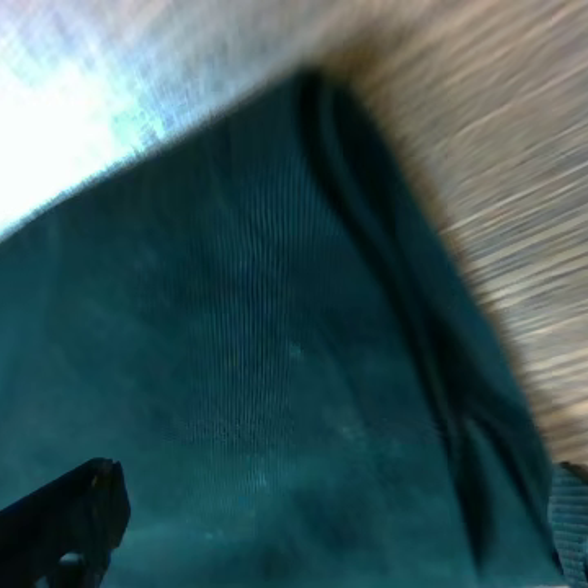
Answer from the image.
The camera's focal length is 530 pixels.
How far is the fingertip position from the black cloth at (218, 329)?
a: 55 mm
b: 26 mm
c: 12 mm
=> a
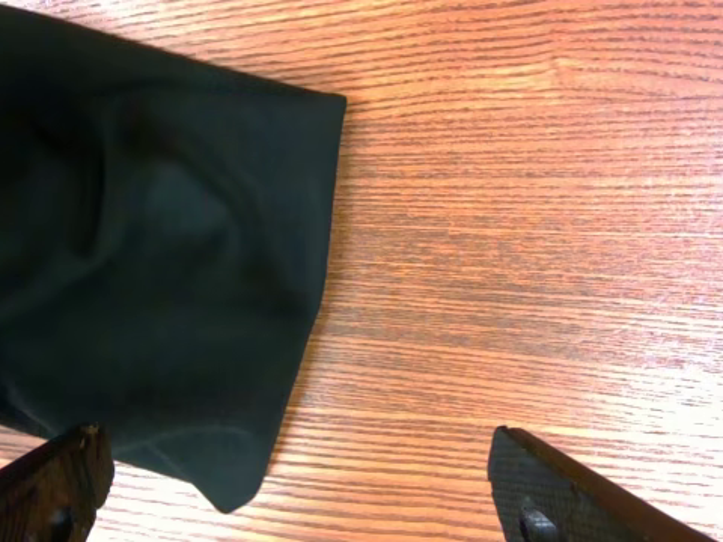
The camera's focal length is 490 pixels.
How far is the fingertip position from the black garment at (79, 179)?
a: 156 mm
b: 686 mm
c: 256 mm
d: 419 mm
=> a
